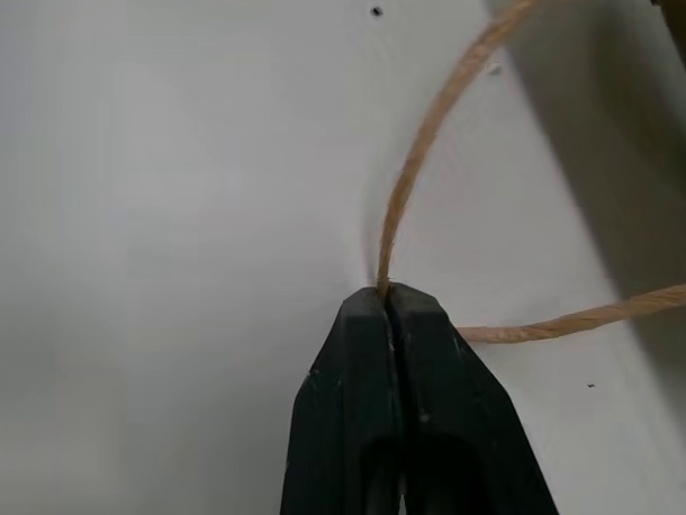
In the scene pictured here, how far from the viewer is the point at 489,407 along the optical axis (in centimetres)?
6.3

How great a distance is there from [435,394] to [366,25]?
0.321 ft

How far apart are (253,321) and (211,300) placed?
1.0cm

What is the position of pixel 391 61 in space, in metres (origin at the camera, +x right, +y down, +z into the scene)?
(0.013, -0.051, 0.117)

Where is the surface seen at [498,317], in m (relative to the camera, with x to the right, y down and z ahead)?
(0.037, 0.014, 0.105)

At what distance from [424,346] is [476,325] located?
0.04m

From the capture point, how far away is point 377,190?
10.8 centimetres

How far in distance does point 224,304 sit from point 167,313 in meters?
0.01

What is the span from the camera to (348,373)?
6.6 centimetres

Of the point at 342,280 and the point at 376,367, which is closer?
the point at 376,367

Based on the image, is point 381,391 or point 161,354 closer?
point 381,391

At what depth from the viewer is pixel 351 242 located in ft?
0.34

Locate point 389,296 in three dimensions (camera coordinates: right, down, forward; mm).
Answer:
(9, 8, 88)

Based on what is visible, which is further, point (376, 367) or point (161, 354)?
point (161, 354)

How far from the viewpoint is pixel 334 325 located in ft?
0.26

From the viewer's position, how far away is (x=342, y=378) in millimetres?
66

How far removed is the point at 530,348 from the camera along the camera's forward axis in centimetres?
10.5

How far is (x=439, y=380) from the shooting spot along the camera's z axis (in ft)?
0.21

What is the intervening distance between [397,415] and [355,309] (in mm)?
23

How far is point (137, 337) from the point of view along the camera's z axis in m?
0.09
